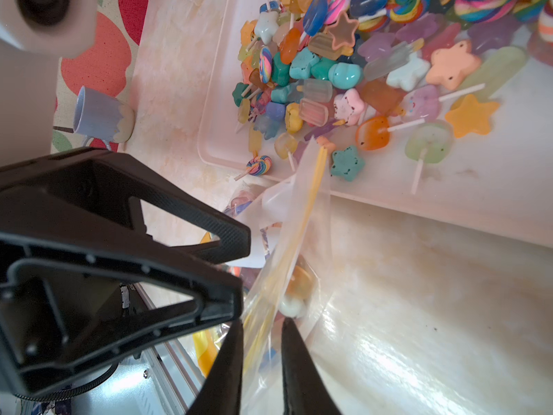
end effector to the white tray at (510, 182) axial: 5 centimetres
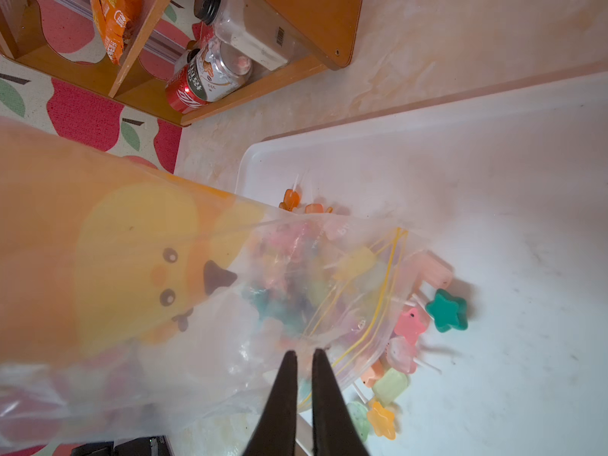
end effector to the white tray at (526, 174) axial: 8 centimetres
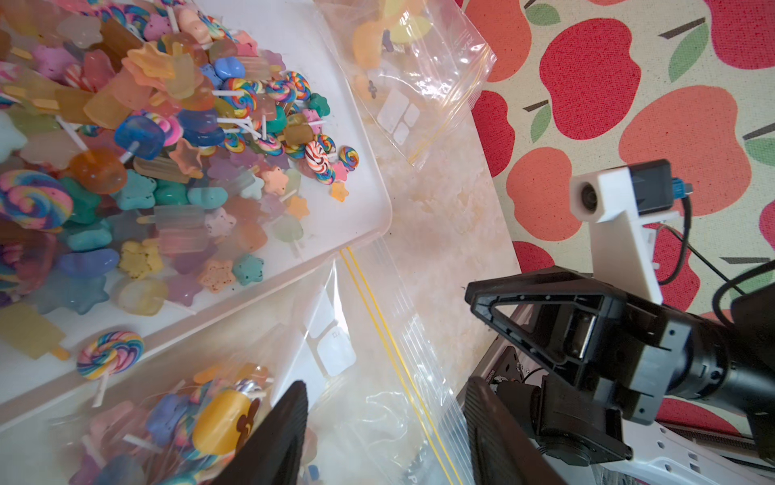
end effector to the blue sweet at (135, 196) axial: 9 centimetres
